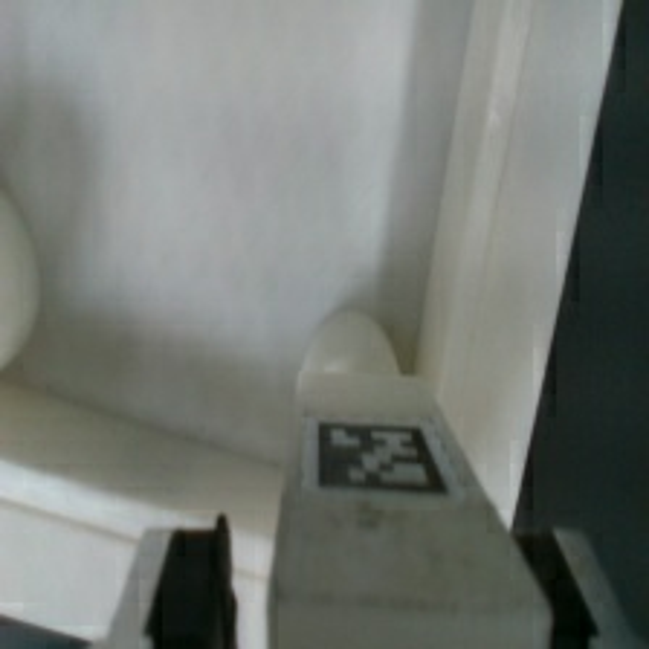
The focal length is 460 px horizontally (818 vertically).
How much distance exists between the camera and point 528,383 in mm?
124

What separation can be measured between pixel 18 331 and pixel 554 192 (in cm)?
15.3

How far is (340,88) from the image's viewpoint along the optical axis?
0.135 meters

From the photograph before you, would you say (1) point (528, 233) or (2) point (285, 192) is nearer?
(1) point (528, 233)

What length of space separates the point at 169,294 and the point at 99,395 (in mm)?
30

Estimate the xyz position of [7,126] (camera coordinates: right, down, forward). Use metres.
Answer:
(-0.094, -0.032, 0.133)

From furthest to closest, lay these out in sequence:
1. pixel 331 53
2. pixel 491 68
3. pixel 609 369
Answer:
pixel 609 369
pixel 331 53
pixel 491 68

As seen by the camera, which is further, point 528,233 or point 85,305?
point 85,305

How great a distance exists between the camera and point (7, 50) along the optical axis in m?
0.130

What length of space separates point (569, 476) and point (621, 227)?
0.050m

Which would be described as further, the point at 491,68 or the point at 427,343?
the point at 427,343

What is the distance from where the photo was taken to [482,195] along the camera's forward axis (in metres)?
0.115

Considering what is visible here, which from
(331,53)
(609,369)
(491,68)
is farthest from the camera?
(609,369)

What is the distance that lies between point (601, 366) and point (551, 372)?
1.7 centimetres

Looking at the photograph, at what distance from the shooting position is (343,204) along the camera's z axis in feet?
0.460

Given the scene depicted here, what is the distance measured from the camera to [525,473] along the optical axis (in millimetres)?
159

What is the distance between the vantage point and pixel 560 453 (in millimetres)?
158

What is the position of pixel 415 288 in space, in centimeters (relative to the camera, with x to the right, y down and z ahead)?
(2.8, -0.6, 14.5)

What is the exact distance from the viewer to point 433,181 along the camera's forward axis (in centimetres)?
14.0

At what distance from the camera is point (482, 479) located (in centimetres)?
12.9

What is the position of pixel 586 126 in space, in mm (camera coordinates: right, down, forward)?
(64, -27, 114)

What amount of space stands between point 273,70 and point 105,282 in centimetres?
6.4

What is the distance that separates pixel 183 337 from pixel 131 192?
0.029 m
